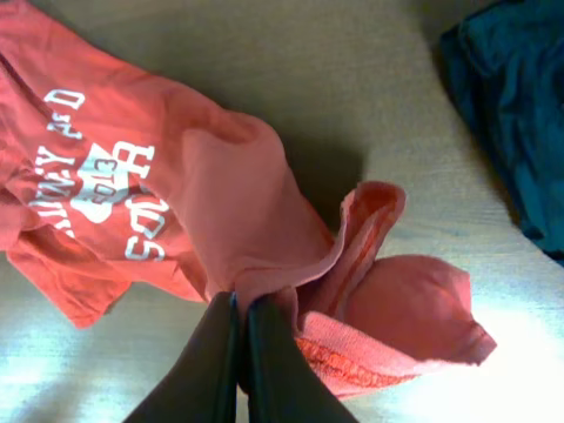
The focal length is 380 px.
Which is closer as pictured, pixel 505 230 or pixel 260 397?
pixel 260 397

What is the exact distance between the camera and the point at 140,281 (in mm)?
446

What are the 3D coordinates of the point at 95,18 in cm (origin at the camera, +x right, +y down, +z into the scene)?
(-22.1, -23.0, 42.9)

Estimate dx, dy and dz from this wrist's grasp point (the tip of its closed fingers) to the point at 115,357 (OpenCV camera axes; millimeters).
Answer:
(-200, 151, 367)

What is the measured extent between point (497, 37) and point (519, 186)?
0.120m

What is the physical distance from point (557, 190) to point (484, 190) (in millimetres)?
83

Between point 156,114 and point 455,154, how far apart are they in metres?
0.311

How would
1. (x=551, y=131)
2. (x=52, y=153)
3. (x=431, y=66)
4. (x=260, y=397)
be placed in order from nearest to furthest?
(x=260, y=397), (x=551, y=131), (x=431, y=66), (x=52, y=153)

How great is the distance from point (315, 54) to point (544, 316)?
1.130ft

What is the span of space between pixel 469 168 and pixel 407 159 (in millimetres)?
59

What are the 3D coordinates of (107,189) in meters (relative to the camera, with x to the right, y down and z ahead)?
(-0.206, -0.026, 0.431)

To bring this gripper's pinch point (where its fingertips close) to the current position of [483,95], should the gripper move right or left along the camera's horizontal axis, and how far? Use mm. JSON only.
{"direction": "right", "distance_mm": 183}

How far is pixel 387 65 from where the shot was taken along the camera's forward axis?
0.395m

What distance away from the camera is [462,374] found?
1.349 feet

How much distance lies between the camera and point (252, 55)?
41.0cm

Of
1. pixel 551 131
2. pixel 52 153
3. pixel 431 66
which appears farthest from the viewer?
pixel 52 153

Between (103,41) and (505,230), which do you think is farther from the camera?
(103,41)

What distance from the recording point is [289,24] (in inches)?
15.86

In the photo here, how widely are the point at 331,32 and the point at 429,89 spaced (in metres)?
0.114

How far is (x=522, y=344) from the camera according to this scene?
401 mm

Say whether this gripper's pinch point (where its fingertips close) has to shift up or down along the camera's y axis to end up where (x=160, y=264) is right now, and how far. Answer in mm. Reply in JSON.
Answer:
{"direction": "down", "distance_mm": 27}

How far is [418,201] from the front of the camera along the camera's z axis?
1.320 ft

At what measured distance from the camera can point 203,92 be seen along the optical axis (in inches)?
16.54

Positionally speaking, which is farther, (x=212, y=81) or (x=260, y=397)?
(x=212, y=81)

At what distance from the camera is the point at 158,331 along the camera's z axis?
451 mm

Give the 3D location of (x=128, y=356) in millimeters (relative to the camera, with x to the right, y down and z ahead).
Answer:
(-192, 182, 459)

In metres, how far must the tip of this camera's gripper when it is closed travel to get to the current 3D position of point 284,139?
0.339
